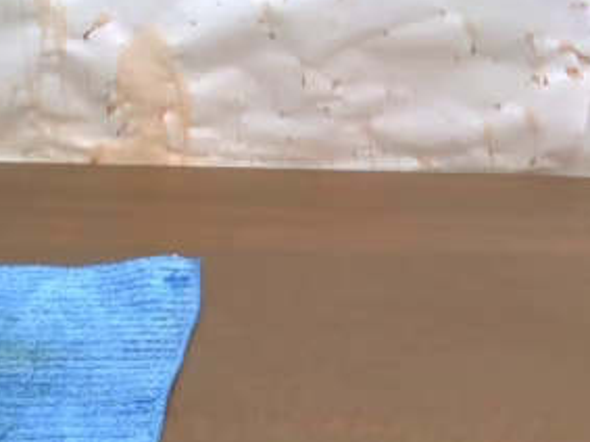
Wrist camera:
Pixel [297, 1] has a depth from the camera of 22.6 inches.
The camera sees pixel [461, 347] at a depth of 15.6 inches.
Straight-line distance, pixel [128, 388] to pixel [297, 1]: 14.1 inches.
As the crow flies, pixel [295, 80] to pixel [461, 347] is 11.8 inches.
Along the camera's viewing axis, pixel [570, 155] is 24.6 inches out.
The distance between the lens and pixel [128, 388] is 14.1 inches.
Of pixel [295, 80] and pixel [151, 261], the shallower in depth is pixel [151, 261].
